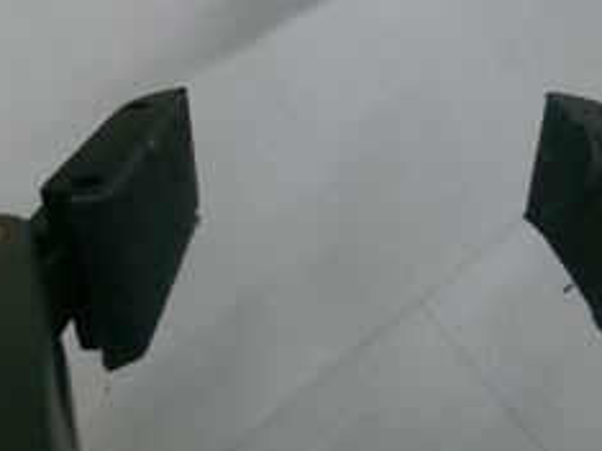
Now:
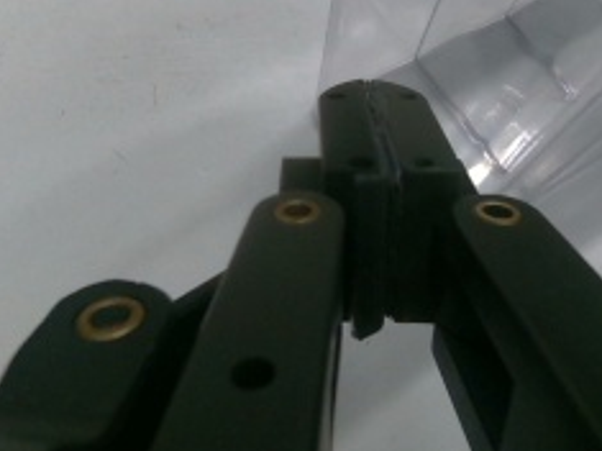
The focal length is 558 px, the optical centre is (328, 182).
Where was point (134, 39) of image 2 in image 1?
out of view
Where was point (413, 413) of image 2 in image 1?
[219, 78]
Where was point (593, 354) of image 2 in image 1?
on the gripper
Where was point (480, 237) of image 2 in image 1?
on the gripper
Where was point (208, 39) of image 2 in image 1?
out of view
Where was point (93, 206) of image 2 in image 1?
out of view
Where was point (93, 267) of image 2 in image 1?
out of view
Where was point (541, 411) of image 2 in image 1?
on the gripper
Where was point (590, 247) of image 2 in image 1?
out of view
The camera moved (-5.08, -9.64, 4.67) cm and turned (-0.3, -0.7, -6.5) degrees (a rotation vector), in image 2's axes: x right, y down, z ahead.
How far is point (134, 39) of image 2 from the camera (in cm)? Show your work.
Match in image 1: out of view, so can't triangulate
Depth ≈ 17.7 cm
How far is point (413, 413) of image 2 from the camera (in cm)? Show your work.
Match in image 1: (219, 78)
Lens distortion: small
With the camera's turn undone = (219, 78) rotated by (0.3, 0.7, 6.5) degrees = (239, 64)
Disparity in y = 64 - 413 = -349 px
Pixels from centre = 64 - 182 = -118 px
Depth = (focal length * move down - pixels from centre * move ahead) / disparity = (558 * (-9.64) - (-118) * 4.67) / (-349) = (-5379.12 - (-551.06)) / (-349) = -4828.06 / (-349) = 13.8 cm
